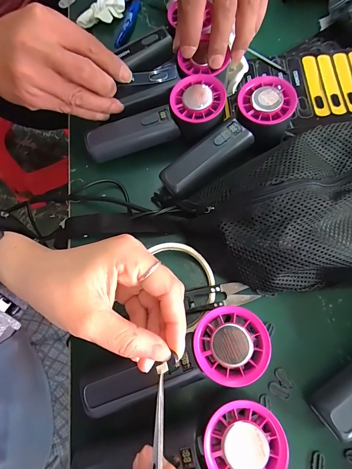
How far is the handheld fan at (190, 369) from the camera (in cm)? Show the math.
Edge pixels: (81, 379), (270, 339)
Actual size ≈ 16.4 cm
Size in pixels = √((270 - 81)² + (379 - 339)²) = 193 px
Focal length ≈ 280 px
Depth = focal length · actual size / size in pixels = 280 · 16.4 / 193 = 23.8 cm
